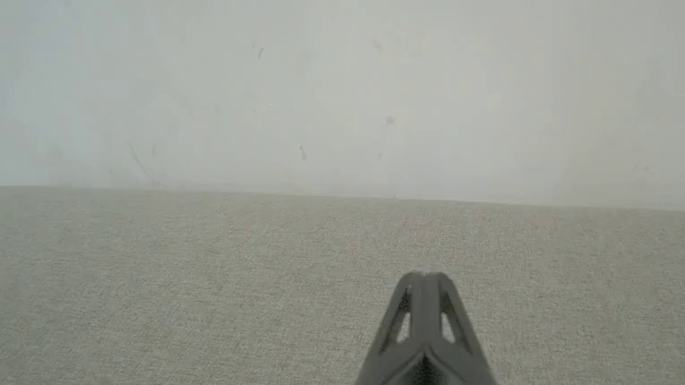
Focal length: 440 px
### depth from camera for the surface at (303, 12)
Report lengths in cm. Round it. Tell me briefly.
Looking through the camera, the surface at (303, 12) is about 53 centimeters away.

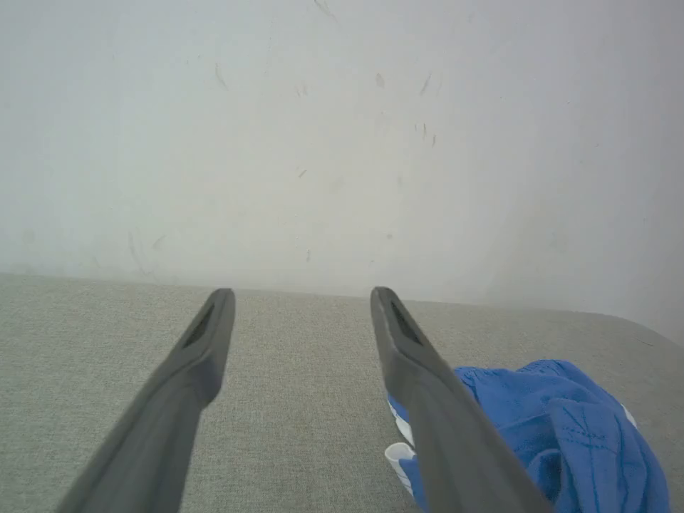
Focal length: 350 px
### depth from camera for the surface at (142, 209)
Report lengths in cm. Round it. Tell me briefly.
Looking through the camera, the surface at (142, 209) is about 48 centimeters away.

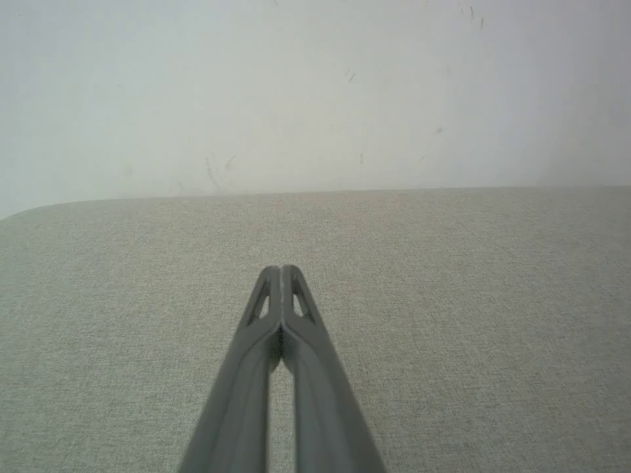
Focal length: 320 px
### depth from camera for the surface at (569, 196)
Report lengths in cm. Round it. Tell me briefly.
Looking through the camera, the surface at (569, 196) is about 43 centimeters away.

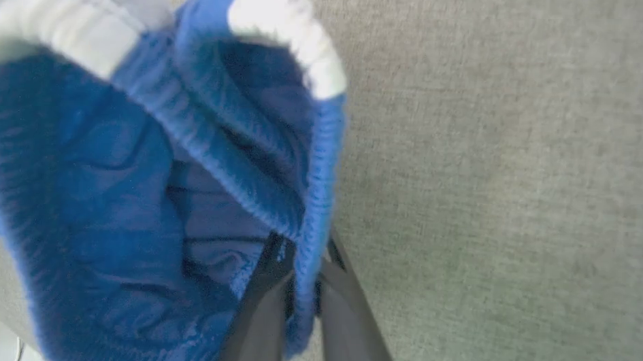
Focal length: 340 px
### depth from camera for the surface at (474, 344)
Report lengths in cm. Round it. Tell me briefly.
Looking through the camera, the surface at (474, 344) is about 12 centimeters away.

